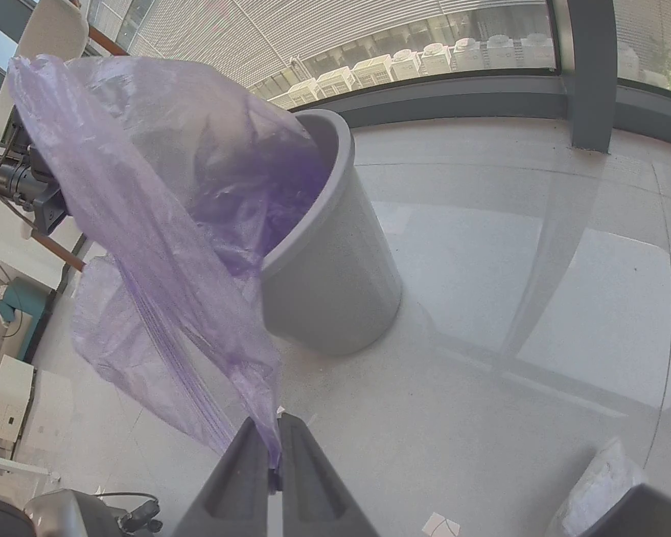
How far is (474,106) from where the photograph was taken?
44.7 centimetres

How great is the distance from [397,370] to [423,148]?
1.306 feet

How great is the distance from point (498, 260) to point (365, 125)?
447mm

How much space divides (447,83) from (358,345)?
531mm

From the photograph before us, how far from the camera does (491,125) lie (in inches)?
17.22

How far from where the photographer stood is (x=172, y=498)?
32.8cm

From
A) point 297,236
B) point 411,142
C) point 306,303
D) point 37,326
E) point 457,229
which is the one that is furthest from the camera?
point 37,326

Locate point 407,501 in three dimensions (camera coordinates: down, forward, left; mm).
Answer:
(241, 223, -89)

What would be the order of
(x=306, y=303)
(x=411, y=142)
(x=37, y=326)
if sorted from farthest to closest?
(x=37, y=326), (x=411, y=142), (x=306, y=303)

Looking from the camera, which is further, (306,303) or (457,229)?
(457,229)

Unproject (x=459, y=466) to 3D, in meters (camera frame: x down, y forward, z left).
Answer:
(0.195, 0.225, -0.137)

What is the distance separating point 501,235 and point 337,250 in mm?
265

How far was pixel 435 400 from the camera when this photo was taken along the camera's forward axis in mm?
276

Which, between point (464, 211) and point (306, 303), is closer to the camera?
point (306, 303)

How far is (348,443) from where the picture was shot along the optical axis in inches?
11.34

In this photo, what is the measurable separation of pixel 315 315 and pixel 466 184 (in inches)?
12.98

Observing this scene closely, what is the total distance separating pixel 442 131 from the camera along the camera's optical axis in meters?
0.483

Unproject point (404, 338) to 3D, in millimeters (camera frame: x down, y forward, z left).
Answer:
(87, 333, -89)

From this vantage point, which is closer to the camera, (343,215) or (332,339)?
(343,215)

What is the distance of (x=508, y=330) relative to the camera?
0.279m

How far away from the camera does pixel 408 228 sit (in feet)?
1.362

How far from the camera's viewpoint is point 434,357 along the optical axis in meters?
0.304

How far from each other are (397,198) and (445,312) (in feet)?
0.708
